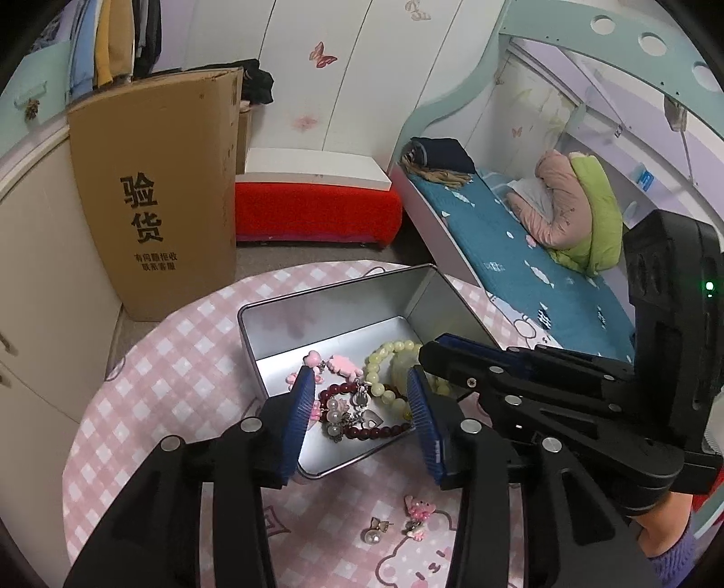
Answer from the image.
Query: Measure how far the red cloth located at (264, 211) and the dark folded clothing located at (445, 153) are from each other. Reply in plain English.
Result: Just about 34.6 inches.
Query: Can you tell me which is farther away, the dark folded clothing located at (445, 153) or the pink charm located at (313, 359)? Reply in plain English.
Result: The dark folded clothing is further.
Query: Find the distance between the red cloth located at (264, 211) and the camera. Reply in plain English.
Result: It's roughly 41.7 inches from the lens.
